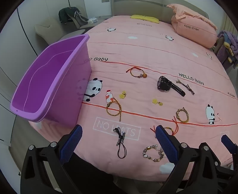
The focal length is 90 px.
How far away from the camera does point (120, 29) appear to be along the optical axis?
0.736 m

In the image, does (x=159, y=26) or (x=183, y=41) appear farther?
(x=159, y=26)

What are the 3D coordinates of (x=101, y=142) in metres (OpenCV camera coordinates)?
(-0.056, 0.137, 0.267)

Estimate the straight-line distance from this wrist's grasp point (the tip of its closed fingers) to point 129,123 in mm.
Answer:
170

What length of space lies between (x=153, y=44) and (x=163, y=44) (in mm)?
103

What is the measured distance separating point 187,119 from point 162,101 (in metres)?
0.128

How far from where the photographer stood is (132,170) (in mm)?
221

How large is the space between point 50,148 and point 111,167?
25.1 centimetres

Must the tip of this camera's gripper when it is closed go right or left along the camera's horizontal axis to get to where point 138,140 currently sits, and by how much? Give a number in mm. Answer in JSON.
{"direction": "right", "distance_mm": 61}

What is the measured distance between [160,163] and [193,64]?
0.647 m

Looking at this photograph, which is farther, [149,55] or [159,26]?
[159,26]

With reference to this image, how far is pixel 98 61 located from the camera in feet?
1.509

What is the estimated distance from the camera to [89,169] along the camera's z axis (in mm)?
228

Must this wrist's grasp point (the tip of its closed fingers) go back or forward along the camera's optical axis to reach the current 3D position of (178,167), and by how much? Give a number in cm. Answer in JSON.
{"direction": "back", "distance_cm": 9.1}

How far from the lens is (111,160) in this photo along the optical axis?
0.789 feet

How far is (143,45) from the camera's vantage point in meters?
0.548

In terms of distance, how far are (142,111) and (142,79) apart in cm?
15.0

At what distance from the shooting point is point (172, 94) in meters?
0.339

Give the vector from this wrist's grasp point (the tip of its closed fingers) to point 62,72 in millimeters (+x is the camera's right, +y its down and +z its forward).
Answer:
(-127, -96, 40)

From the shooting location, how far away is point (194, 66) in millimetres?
441

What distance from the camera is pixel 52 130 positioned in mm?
285

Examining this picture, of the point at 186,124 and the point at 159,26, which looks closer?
the point at 186,124

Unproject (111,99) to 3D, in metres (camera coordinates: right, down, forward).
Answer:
(-0.030, 0.001, 0.338)

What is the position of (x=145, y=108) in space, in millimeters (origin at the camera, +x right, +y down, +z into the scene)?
(93, 30, 315)

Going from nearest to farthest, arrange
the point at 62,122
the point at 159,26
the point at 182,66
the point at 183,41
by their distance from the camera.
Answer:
the point at 62,122 → the point at 182,66 → the point at 183,41 → the point at 159,26

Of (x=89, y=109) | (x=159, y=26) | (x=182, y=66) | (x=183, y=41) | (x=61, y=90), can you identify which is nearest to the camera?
(x=61, y=90)

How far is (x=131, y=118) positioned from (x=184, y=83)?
332 mm
